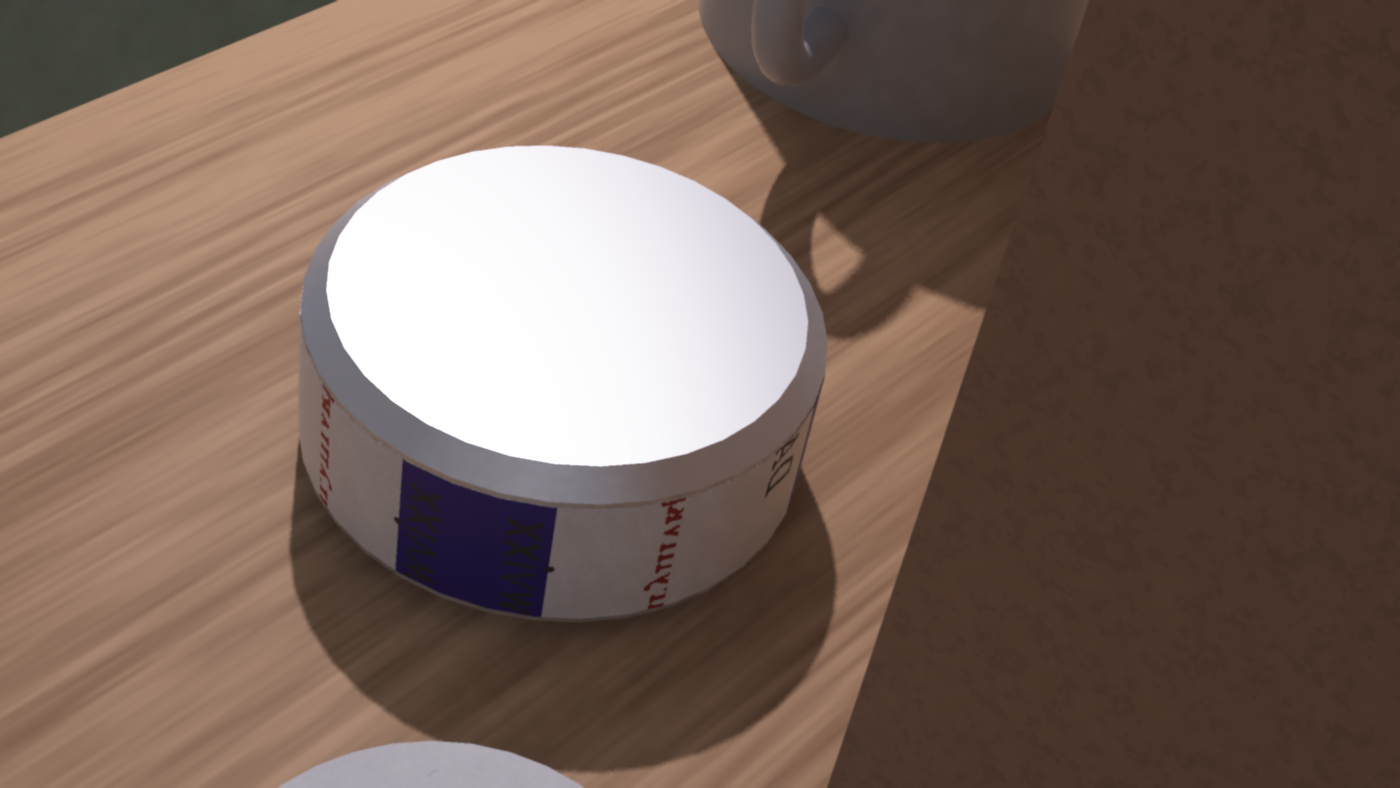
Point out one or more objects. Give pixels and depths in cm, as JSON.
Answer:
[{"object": "can", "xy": [556, 382], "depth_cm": 29.9}]

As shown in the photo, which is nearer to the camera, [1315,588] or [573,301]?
[1315,588]

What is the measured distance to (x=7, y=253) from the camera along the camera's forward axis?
353mm

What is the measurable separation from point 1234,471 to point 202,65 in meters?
0.269

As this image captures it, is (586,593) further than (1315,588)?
Yes

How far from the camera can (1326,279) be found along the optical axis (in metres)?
0.178

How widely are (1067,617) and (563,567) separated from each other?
0.323 ft

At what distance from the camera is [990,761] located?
240 mm

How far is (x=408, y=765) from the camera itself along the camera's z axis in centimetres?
26.4

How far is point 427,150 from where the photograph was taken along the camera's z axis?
1.289 feet

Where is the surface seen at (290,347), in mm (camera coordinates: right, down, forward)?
(-72, -8, 346)

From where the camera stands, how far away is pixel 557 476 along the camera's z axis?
0.941 ft

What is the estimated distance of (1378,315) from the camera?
0.177 metres

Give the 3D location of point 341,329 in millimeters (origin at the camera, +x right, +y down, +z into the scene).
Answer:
(-55, -10, 300)

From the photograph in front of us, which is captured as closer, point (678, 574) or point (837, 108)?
point (678, 574)

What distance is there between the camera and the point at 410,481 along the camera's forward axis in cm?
29.2

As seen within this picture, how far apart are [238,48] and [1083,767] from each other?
25.4 cm

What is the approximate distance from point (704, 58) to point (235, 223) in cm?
11.6
